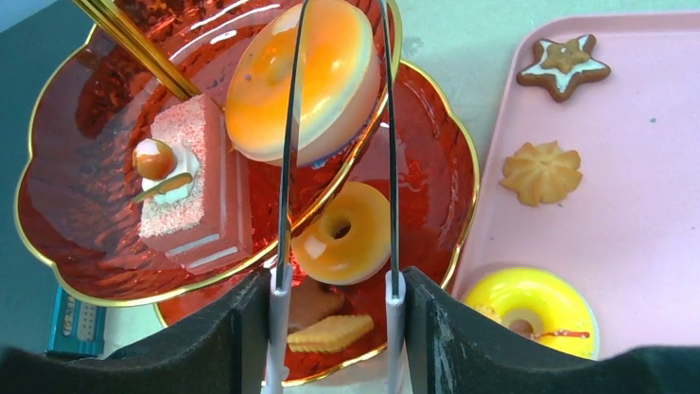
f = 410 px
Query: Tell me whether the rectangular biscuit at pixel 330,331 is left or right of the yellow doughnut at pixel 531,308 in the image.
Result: left
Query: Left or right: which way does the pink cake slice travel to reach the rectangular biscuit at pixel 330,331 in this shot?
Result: right
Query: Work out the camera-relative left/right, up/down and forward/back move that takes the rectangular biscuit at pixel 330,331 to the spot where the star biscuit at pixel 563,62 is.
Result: 14.6 centimeters right, 16.4 centimeters up, 2.3 centimeters forward
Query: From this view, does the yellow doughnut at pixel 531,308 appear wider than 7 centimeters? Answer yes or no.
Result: no
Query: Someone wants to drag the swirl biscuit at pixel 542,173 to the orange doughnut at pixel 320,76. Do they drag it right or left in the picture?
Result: left
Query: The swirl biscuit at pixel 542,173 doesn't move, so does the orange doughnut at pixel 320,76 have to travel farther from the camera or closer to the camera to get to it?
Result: farther
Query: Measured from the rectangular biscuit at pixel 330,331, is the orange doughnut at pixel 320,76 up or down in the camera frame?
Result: up
